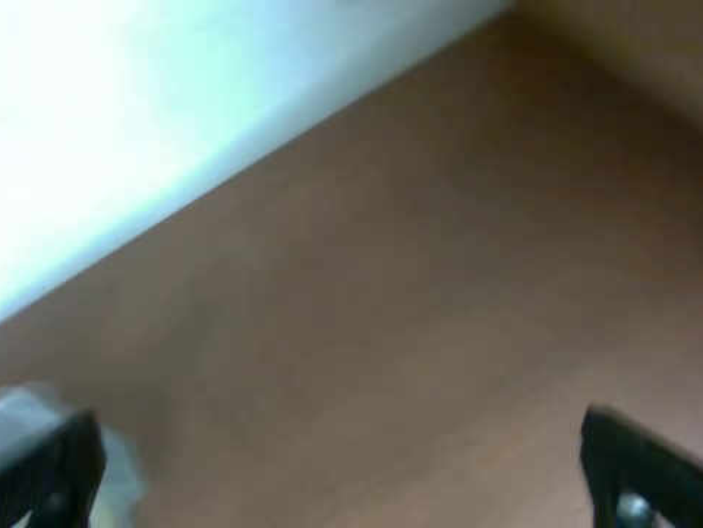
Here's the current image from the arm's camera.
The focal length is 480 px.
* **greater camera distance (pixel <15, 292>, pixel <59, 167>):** pixel <15, 292>
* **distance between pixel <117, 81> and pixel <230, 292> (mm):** 244
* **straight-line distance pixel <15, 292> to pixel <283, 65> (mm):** 431
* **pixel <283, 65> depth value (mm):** 534
